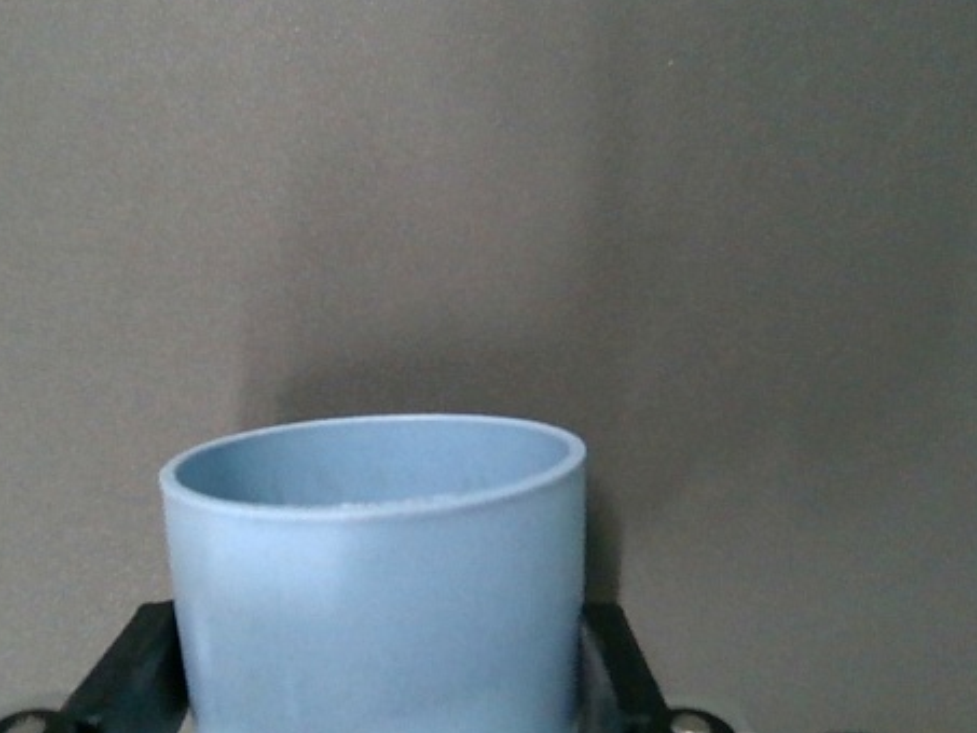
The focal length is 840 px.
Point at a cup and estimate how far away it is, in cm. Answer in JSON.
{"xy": [378, 570], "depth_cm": 12.4}
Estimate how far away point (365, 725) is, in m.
0.128
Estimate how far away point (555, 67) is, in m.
0.192
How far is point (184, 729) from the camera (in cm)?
19.5
